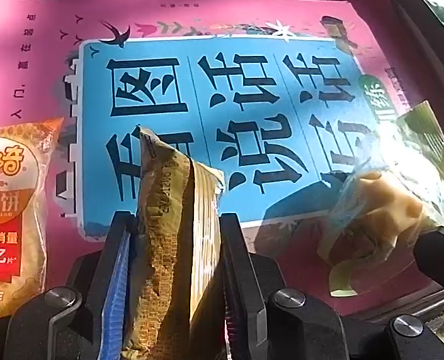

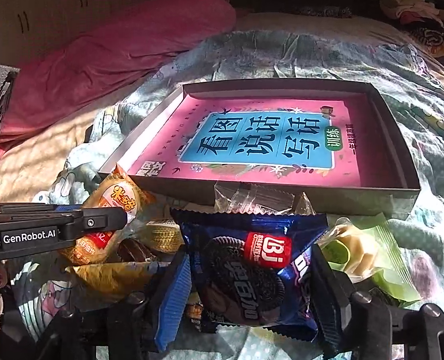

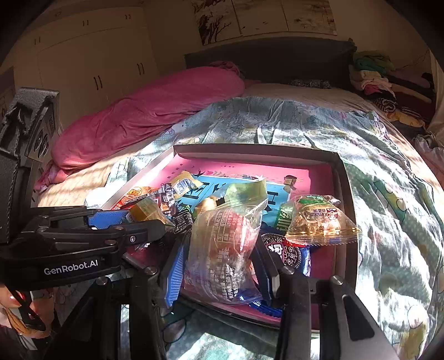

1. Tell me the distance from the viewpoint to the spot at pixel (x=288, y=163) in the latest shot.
241 mm
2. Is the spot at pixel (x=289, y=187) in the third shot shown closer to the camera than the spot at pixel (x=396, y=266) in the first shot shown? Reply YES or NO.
NO
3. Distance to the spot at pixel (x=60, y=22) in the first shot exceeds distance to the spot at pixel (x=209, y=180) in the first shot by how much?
87 mm
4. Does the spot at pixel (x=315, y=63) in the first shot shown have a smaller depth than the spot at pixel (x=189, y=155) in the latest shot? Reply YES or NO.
YES
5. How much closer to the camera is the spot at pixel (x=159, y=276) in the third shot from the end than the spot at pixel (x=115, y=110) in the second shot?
303 mm
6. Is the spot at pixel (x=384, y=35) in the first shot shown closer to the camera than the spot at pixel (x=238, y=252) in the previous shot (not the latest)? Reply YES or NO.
NO
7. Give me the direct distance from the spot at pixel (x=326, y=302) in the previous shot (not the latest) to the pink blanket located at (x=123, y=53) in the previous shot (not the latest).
764 mm
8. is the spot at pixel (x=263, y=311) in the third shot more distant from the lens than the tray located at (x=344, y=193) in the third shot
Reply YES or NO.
NO
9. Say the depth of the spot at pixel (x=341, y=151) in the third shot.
263 mm
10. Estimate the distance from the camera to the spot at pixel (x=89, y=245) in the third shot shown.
77 mm
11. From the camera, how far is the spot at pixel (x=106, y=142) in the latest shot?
525 mm
